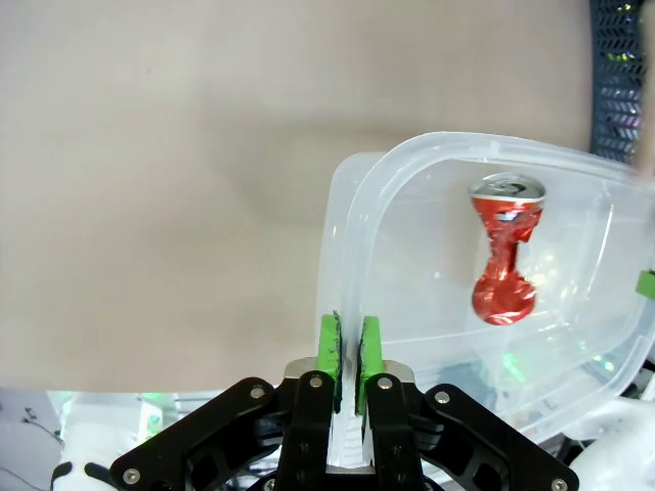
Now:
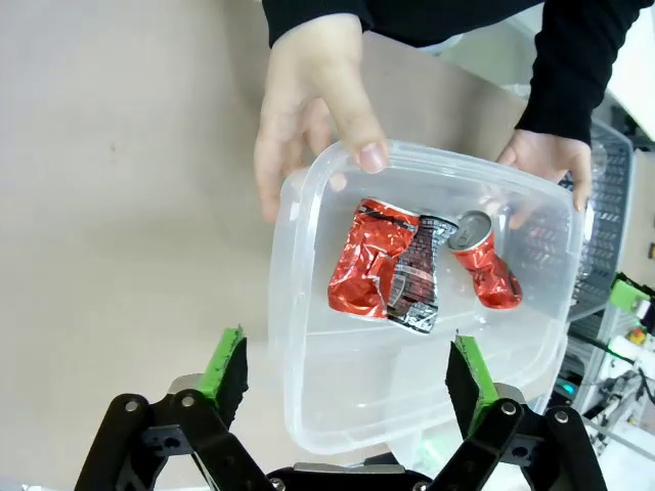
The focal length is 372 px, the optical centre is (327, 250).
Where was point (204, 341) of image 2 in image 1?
[246, 181]
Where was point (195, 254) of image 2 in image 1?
[236, 74]
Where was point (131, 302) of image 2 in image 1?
[160, 135]
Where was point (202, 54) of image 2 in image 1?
out of view
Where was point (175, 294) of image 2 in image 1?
[211, 122]
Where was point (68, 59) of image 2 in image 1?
out of view
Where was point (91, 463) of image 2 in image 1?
on the gripper
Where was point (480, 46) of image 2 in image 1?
out of view
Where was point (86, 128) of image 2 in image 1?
out of view
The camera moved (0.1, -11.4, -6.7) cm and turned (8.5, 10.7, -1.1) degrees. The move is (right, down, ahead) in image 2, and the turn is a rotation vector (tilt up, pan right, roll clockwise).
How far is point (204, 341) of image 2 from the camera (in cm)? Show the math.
Same point in image 1: (246, 181)
Lens distortion: too large to triangulate
Estimated depth ≈ 37.8 cm
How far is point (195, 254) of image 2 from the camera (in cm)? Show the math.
Same point in image 1: (236, 74)
Lens distortion: too large to triangulate
Estimated depth ≈ 35.6 cm
